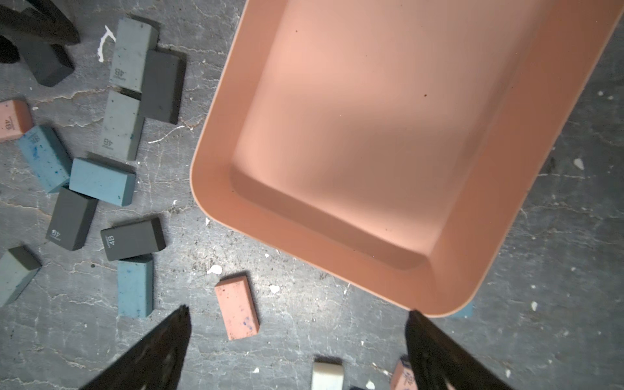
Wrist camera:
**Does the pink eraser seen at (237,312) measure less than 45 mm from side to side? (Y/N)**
Y

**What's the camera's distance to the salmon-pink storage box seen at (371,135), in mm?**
164 mm

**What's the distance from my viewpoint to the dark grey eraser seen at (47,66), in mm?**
161 mm

